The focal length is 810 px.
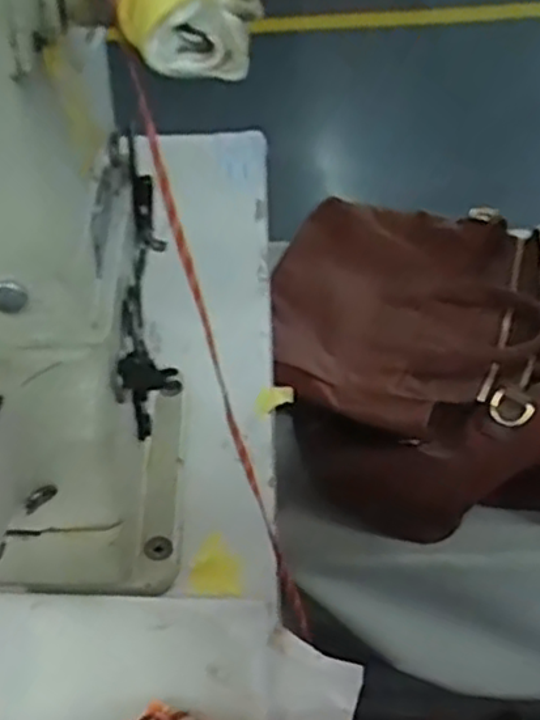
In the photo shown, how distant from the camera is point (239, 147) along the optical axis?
0.736 m

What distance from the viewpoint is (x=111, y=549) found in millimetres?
384

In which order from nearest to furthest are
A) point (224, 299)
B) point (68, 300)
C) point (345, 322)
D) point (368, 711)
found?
point (68, 300) < point (368, 711) < point (224, 299) < point (345, 322)

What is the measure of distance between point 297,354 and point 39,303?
0.423 meters

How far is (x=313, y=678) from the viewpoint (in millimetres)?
392

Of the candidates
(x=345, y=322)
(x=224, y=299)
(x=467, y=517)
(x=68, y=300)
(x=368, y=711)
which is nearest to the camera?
(x=68, y=300)

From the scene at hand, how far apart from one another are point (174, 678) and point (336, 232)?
0.575 metres

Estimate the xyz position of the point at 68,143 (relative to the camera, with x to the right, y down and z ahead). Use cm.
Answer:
(-7.9, -8.3, 32.1)

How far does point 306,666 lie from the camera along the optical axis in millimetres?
395

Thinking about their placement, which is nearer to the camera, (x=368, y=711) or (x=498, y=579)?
(x=368, y=711)

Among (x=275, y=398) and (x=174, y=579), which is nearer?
(x=174, y=579)

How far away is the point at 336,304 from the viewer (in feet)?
2.596

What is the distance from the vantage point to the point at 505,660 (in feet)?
2.588

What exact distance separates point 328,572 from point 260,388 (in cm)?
22.8

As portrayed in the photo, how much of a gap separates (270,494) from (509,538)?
0.307 metres

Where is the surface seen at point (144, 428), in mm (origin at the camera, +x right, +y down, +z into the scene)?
(-69, 38, 440)

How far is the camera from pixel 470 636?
0.761 metres

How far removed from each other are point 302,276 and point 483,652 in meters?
0.403

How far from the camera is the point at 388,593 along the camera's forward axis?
27.67 inches

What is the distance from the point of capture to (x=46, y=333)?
31.7 cm

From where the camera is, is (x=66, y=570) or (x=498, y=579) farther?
(x=498, y=579)

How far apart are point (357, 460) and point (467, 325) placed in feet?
0.551

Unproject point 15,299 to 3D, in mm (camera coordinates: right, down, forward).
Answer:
(-98, -23, 309)
